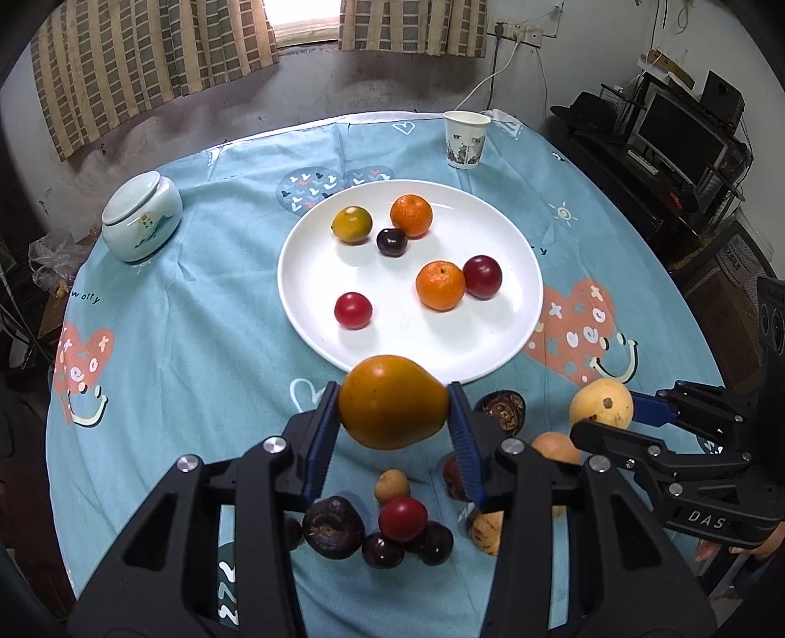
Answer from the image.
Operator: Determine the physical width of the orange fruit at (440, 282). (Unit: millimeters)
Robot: 44 millimeters.
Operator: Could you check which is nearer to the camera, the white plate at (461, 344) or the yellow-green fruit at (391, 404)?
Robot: The yellow-green fruit.
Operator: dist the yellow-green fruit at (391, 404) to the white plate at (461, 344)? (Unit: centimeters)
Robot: 17.1 centimeters.
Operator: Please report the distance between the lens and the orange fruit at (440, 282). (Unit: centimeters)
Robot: 25.5 centimeters.
